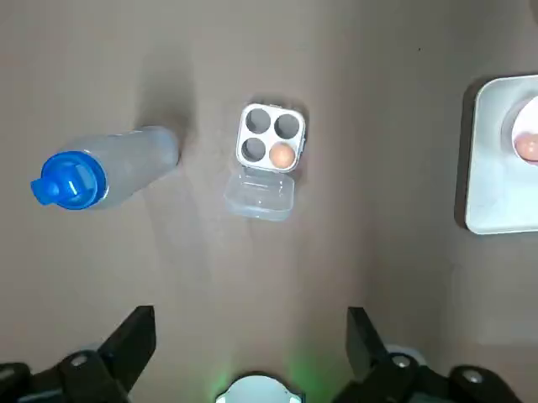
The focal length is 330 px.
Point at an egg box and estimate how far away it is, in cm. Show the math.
Position in the image: (271, 130)
Endpoints: (237, 132), (303, 143)
Apparent span = √((303 - 237)² + (143 - 132)²) = 67 px
Real span ≈ 10.9 cm
Distance = focal length · real span / apparent span = 330 · 10.9 / 67 = 53.7 cm
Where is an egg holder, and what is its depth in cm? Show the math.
Position in the image: (261, 191)
Endpoints: (236, 155), (294, 168)
Apparent span = √((294 - 236)² + (168 - 155)²) = 59 px
Real span ≈ 9.9 cm
Distance = focal length · real span / apparent span = 330 · 9.9 / 59 = 55.4 cm
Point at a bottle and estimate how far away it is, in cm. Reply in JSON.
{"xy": [96, 171], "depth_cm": 34.7}
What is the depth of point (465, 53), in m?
0.514
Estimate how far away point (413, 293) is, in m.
0.641
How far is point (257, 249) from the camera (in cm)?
62.4
